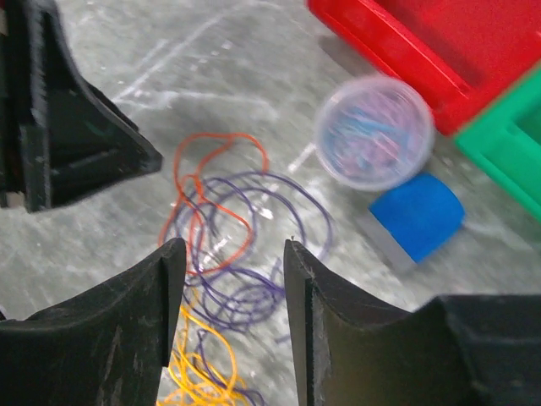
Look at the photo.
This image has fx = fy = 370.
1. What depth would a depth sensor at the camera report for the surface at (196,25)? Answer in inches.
10.9 inches
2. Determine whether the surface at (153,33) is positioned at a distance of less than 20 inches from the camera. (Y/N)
Y
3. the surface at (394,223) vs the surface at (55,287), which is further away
the surface at (55,287)
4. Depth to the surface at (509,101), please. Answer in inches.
6.9 inches
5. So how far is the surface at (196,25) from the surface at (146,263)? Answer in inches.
9.0 inches
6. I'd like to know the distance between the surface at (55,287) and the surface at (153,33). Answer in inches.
9.3 inches
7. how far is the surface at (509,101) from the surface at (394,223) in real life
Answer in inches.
3.3 inches
